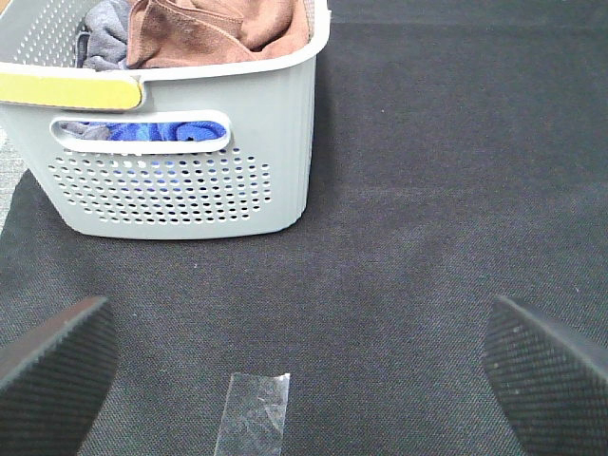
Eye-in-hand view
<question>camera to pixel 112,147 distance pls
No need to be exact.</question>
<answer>34 centimeters.</answer>
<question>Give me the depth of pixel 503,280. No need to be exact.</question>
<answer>41 centimeters.</answer>
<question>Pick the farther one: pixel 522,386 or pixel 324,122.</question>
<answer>Pixel 324,122.</answer>
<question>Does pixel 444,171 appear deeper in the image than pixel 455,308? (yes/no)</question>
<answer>Yes.</answer>
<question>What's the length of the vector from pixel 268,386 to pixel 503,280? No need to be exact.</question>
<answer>22 centimeters.</answer>
